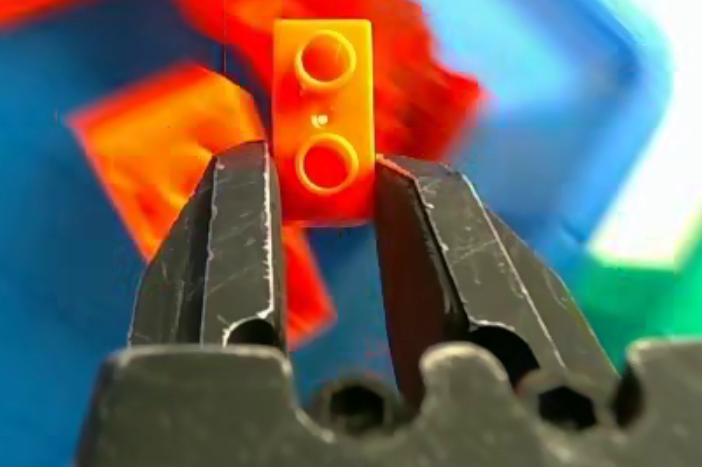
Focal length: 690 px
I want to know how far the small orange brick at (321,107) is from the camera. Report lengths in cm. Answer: roughly 11.0 cm
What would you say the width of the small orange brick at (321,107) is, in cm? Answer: roughly 1.6 cm
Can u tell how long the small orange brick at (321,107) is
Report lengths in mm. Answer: roughly 33 mm
